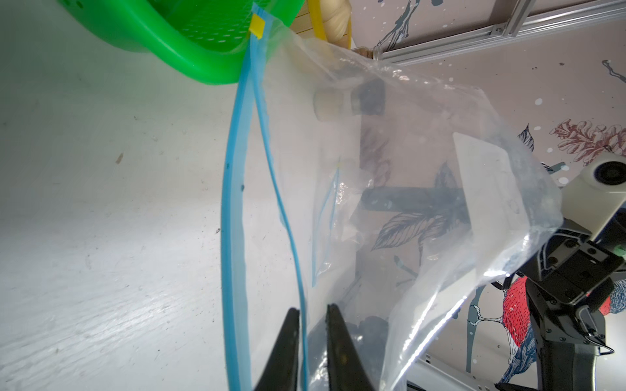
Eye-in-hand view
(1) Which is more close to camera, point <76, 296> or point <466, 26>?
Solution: Point <76, 296>
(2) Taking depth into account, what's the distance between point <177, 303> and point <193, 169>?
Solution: 11.8 cm
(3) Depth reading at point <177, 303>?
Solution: 20.5 cm
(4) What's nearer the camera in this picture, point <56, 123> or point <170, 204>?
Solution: Point <56, 123>
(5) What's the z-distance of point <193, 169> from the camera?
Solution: 21.4 cm
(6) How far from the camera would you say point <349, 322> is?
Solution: 17.0 cm
